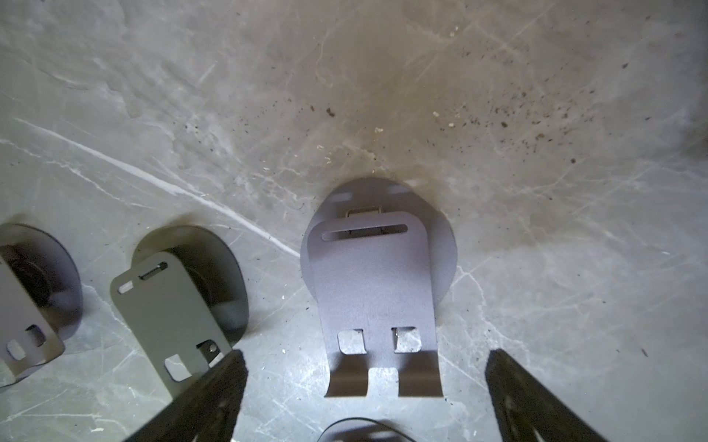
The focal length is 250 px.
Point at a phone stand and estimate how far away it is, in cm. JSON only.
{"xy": [373, 286], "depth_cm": 12.3}
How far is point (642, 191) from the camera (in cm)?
11.6
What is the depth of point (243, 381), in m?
0.096
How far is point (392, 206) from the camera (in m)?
0.133
